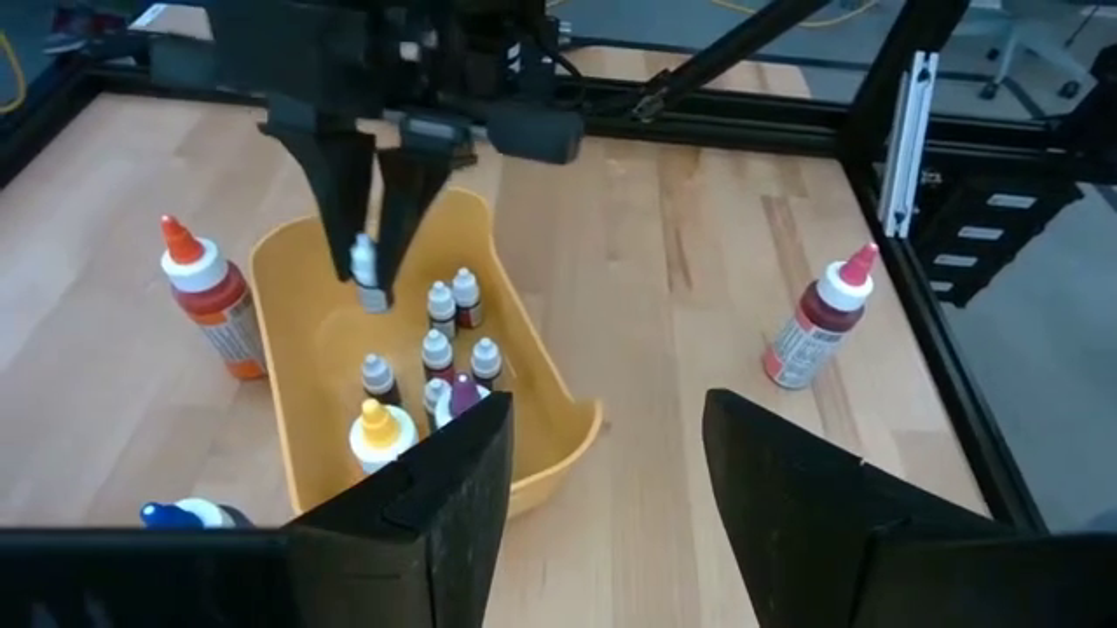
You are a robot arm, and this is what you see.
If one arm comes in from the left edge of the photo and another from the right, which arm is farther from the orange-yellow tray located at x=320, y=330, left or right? right
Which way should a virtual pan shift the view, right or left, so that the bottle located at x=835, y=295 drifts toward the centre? right
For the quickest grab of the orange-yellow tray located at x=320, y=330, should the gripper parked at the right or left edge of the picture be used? left
